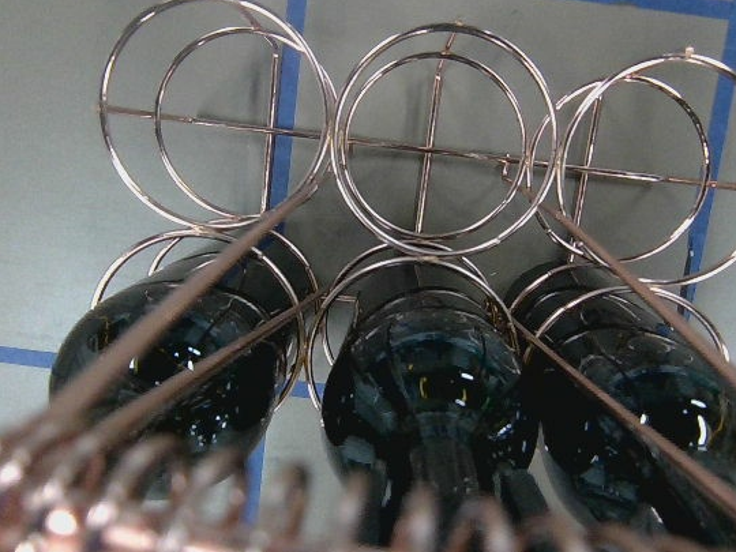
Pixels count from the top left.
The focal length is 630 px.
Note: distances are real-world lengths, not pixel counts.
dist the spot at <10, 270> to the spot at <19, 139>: 0.074 meters.
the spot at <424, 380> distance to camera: 0.179 meters.
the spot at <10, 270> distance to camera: 0.368 meters.
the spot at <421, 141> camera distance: 0.342 meters.
